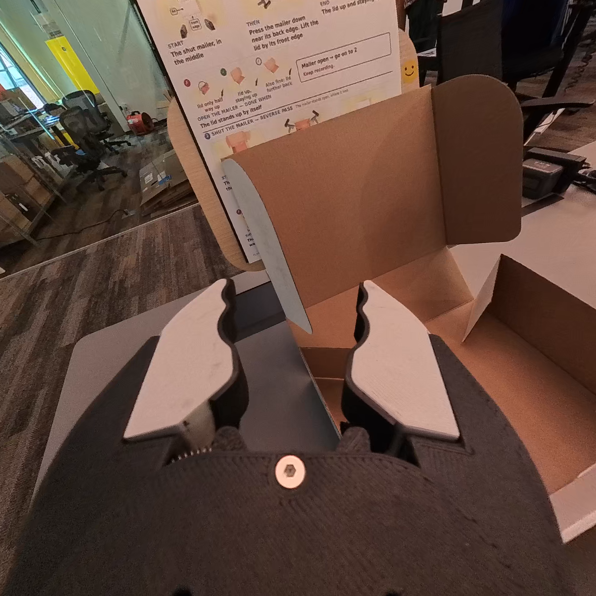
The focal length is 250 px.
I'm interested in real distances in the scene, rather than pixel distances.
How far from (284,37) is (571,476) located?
57.5cm

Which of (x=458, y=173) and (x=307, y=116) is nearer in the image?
(x=307, y=116)

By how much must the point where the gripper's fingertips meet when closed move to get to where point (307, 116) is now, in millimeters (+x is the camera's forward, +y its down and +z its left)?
(179, -224, -13)

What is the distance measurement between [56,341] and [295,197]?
2092 mm

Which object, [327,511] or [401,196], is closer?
[327,511]

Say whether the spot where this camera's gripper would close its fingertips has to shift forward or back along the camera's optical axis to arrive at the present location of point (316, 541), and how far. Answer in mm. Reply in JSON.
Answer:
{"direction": "back", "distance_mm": 102}

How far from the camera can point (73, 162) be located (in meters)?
3.48

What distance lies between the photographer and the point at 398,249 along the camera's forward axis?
0.41 metres

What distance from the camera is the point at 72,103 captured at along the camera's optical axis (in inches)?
162.20

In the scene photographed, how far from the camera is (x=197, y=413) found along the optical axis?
0.06m

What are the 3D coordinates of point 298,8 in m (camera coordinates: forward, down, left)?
(0.281, -0.325, -0.001)

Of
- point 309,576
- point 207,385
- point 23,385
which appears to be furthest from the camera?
point 23,385

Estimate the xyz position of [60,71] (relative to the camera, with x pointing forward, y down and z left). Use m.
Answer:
(4.429, -4.011, 4.209)

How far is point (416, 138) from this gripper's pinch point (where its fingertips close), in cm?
34.8

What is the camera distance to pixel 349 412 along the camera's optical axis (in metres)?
0.07

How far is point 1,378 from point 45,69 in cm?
576.9

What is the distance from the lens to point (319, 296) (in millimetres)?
395

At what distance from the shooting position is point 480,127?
0.32 m

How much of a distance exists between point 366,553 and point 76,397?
0.59 meters

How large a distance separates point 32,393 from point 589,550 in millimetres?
2123

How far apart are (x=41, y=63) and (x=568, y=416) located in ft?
24.20

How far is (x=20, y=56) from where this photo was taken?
13.176 feet

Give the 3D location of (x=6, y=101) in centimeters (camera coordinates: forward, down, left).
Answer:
(326.9, -256.7, 381.3)

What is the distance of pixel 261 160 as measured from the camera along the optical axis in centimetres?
31.4

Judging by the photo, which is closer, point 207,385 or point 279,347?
point 207,385

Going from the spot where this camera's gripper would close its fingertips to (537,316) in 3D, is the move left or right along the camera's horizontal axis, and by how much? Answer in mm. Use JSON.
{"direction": "right", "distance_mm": 319}

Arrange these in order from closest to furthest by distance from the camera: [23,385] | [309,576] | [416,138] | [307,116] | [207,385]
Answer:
[309,576]
[207,385]
[307,116]
[416,138]
[23,385]
